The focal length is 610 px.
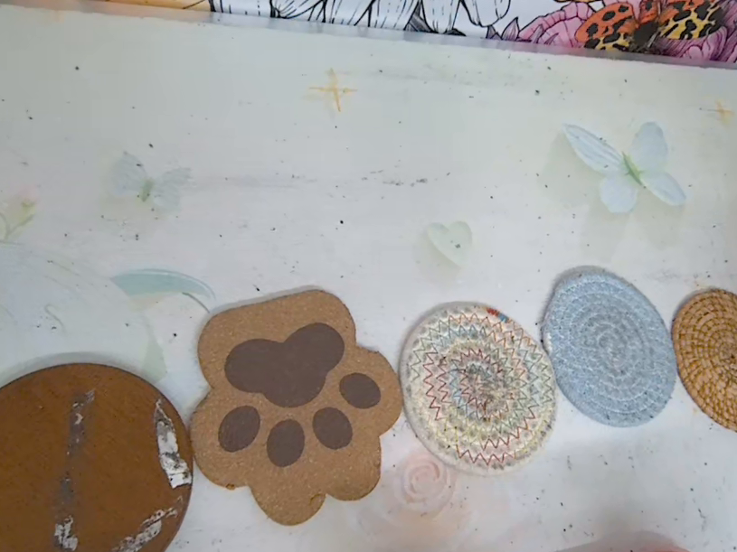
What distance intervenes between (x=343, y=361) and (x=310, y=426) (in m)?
0.041

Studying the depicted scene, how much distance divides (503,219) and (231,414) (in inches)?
9.06

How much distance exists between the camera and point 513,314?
0.414m

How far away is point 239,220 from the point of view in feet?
1.315

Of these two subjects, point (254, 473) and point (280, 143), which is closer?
point (254, 473)

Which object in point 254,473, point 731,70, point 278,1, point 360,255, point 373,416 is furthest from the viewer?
point 731,70

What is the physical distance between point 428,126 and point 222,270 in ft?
0.619

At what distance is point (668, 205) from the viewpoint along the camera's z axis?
0.489 metres

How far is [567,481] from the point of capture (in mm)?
370

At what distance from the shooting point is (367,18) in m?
0.517

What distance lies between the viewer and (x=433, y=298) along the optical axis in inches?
15.98

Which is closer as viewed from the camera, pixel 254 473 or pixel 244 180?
pixel 254 473

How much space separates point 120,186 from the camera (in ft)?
1.297

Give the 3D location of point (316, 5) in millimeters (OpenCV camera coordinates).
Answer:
(-37, -198, 499)

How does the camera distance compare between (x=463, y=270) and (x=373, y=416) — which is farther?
(x=463, y=270)

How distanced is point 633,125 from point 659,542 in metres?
0.329

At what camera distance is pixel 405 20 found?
1.711ft

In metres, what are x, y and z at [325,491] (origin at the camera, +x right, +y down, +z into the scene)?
(-0.021, 0.110, 0.333)

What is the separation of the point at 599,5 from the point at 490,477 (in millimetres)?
405

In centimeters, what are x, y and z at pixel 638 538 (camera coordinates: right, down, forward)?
(17.3, 15.7, 36.2)

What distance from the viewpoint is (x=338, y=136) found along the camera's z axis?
446 millimetres

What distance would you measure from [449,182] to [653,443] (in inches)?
8.85

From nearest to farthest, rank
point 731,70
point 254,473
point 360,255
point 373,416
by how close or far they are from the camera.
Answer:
point 254,473 → point 373,416 → point 360,255 → point 731,70
